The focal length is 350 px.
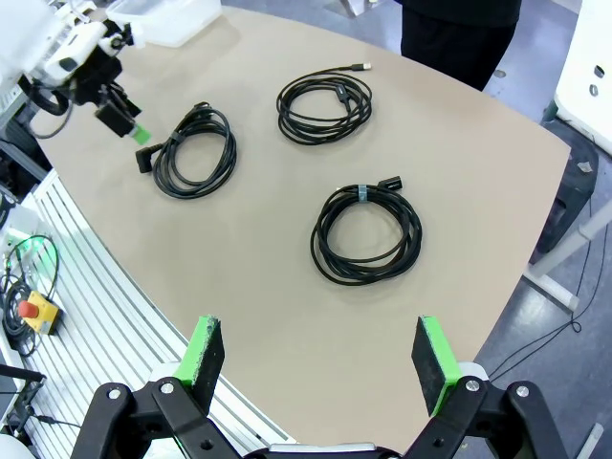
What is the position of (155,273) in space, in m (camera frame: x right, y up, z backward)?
(-0.228, -0.053, -0.480)

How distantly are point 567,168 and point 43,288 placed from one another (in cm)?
159.4

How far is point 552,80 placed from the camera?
1.59 meters

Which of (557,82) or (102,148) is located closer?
(102,148)

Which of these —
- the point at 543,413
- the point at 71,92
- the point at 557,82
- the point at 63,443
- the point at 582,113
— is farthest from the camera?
the point at 557,82

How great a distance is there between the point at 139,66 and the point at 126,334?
0.63 meters

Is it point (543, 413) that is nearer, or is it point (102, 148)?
point (543, 413)

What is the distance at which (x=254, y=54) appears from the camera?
640mm

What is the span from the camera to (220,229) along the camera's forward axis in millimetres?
488

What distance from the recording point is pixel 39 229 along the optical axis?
75.5cm

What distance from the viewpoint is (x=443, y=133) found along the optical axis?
49.1cm

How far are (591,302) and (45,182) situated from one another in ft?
6.83

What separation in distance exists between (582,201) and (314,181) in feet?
3.35

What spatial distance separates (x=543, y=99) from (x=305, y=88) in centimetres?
175.6

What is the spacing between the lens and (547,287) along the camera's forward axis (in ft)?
3.75

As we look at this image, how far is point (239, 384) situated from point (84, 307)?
481 mm

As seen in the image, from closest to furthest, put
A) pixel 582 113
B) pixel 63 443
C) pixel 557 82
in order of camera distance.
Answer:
pixel 582 113, pixel 63 443, pixel 557 82

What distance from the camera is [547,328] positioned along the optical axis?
1.11 m

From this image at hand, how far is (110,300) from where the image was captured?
0.64 m

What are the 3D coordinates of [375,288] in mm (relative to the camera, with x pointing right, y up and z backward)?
(83, -63, -419)

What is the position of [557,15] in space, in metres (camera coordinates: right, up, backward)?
(2.021, 1.800, -1.835)

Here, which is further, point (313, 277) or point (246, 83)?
point (246, 83)

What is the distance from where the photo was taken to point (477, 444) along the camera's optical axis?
992 mm
